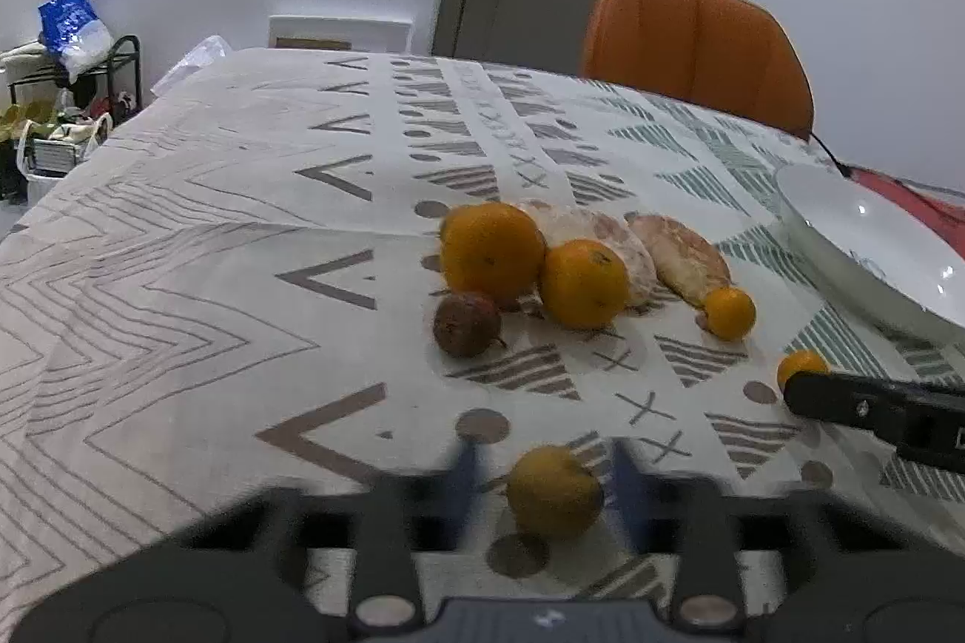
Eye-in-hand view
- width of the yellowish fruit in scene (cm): 2.6
